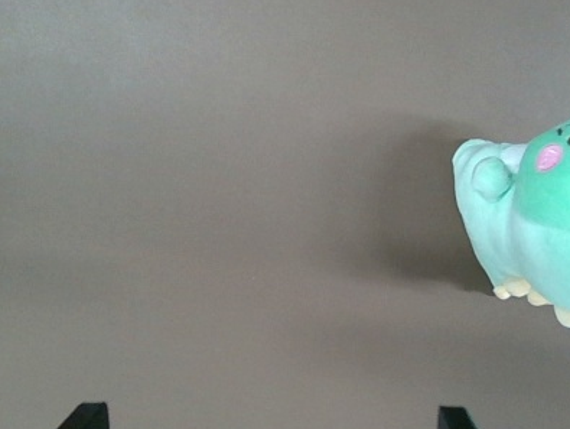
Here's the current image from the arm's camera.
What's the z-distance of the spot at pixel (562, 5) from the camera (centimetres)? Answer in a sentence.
The range from the camera to the spot at pixel (562, 5) is 43.3cm.
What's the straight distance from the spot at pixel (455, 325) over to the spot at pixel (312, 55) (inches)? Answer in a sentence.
A straight line from the spot at pixel (455, 325) to the spot at pixel (312, 55) would be 10.2in long.
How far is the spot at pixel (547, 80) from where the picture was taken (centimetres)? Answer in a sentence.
The spot at pixel (547, 80) has a depth from the camera of 44.3cm.
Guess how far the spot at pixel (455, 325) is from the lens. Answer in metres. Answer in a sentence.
From where the picture was taken, the spot at pixel (455, 325) is about 0.480m away.
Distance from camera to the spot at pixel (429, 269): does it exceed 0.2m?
yes
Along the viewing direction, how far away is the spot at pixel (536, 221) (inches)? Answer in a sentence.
The spot at pixel (536, 221) sits 12.5in from the camera.
